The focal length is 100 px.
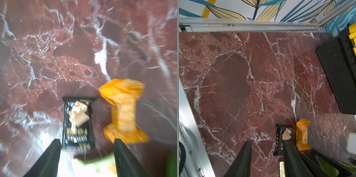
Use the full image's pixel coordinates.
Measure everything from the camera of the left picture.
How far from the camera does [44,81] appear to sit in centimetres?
16.2

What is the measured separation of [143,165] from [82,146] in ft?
0.338

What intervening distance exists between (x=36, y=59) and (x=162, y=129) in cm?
23.6

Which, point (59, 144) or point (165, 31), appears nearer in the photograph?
point (59, 144)

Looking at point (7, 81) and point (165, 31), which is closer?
point (7, 81)

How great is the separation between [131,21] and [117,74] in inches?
3.93

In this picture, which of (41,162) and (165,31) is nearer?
(41,162)

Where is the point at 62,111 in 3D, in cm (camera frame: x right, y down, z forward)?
(-4.1, 3.4, 15.9)

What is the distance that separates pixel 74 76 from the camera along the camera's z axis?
0.546ft

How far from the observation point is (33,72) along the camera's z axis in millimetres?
162

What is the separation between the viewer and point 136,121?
165mm

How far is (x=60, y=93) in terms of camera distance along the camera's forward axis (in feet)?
0.530

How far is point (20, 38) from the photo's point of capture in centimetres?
16.7

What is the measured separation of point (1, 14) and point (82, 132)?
0.756 feet

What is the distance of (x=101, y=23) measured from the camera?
0.181 meters

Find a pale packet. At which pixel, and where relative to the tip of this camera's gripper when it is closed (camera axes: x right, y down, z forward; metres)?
[95,164], offset (0.010, 0.048, 0.043)

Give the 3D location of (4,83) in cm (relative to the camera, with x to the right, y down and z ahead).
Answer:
(-13.5, -0.8, 15.7)

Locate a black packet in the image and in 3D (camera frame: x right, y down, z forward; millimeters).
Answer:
[78,120], at (-15, 43, 144)

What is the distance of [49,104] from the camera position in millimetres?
158
